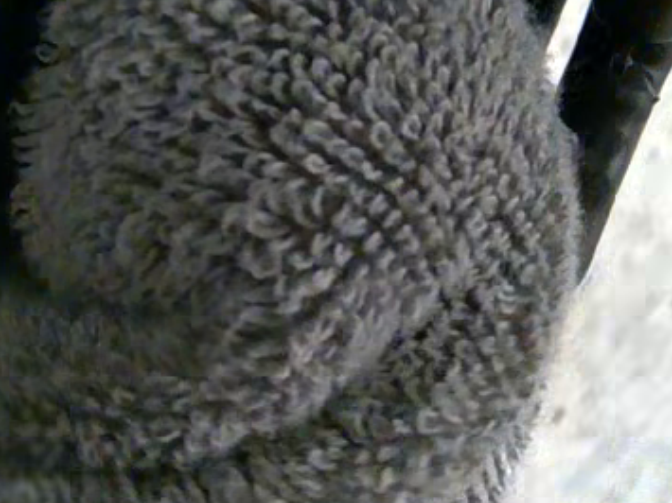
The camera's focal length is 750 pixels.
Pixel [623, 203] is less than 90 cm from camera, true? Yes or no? yes
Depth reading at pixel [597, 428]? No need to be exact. 50 cm
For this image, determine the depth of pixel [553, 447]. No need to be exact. 49 cm
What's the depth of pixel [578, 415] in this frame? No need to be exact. 50 cm
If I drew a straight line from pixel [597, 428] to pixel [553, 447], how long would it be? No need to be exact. 3 cm
